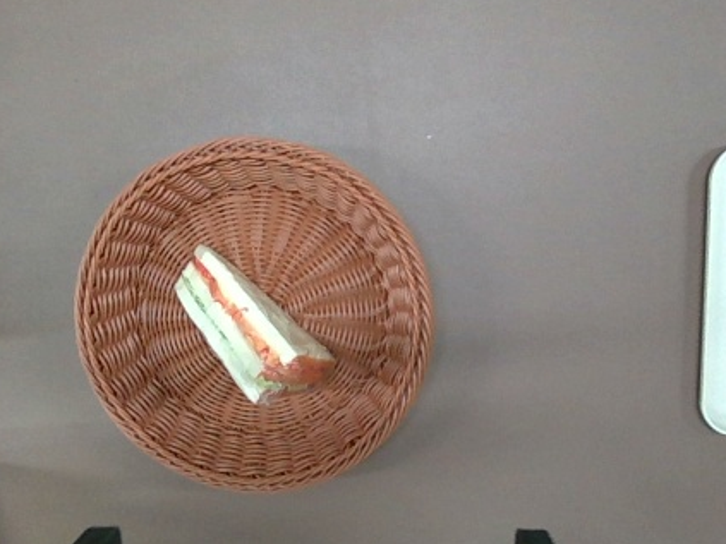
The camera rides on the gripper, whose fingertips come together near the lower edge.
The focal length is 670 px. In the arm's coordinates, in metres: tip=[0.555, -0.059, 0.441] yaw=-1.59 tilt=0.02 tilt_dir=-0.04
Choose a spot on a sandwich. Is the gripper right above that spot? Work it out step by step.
Sandwich: pixel (249, 326)
Spot straight below the gripper: (356, 317)
Gap right in the picture ~ -0.078 m
Gap up in the picture ~ 0.006 m
Picture right, in the arm's axes = (cos(yaw), sin(yaw)) = (cos(-1.59), sin(-1.59)) = (-0.019, -1.000)
Picture up, in the arm's axes = (-sin(yaw), cos(yaw)) = (1.000, -0.019)
Move = gap right * picture right + gap up * picture up = -0.078 * (-0.019, -1.000) + 0.006 * (1.000, -0.019) = (0.007, 0.078) m
New position = tip + move = (0.555, -0.059) + (0.007, 0.078) = (0.562, 0.019) m
Distance to move = sqrt(0.007**2 + 0.078**2) = 0.078 m
Lined up (within 0.02 m)? 0.078 >= 0.02, so no
